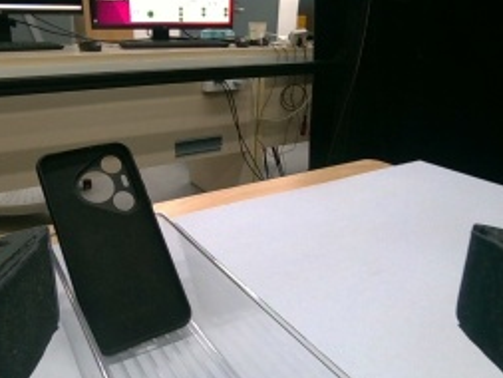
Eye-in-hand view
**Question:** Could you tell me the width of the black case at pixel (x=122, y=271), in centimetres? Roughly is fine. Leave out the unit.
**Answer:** 8

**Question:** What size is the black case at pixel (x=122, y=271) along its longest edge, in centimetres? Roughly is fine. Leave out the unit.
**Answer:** 17

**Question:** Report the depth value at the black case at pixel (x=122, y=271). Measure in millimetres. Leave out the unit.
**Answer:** 335

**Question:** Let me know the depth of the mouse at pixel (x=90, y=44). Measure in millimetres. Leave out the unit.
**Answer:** 1491

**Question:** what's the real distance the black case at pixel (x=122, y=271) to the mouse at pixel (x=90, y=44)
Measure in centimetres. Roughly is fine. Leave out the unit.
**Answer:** 136

